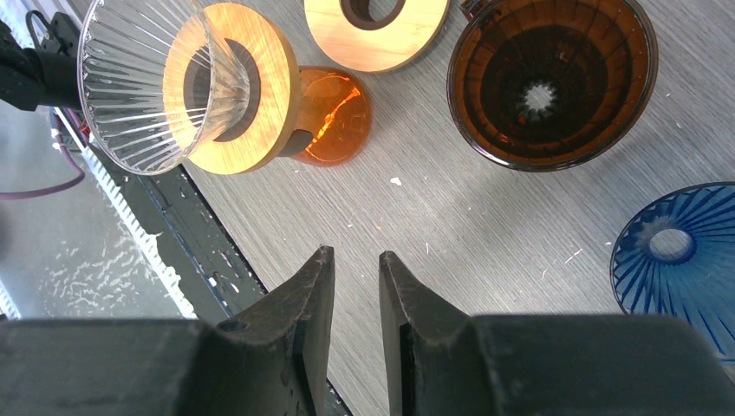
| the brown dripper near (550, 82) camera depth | 0.27 meters |
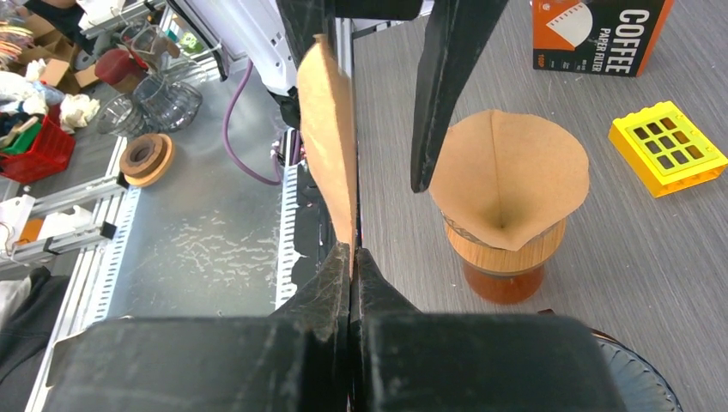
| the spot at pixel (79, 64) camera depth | 2.95 meters |
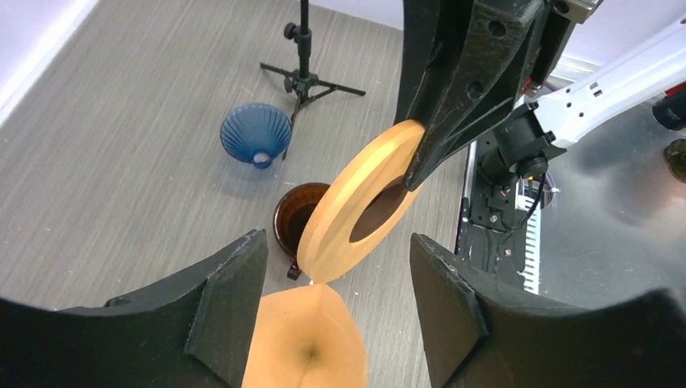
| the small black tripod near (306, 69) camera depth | 0.50 meters |
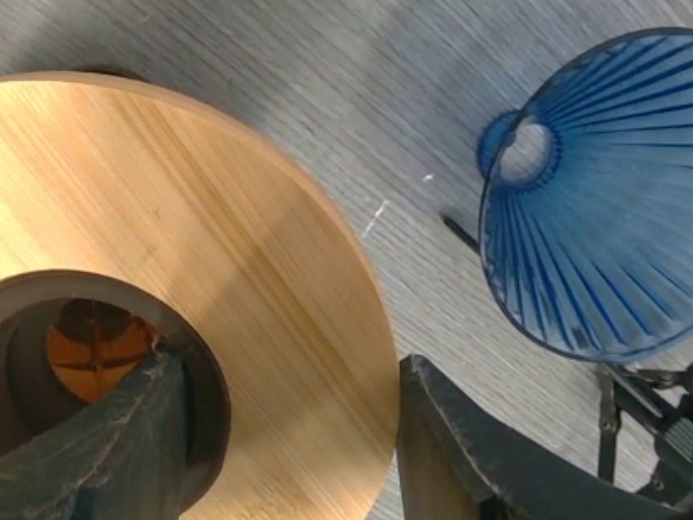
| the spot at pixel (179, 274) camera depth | 0.12 meters |
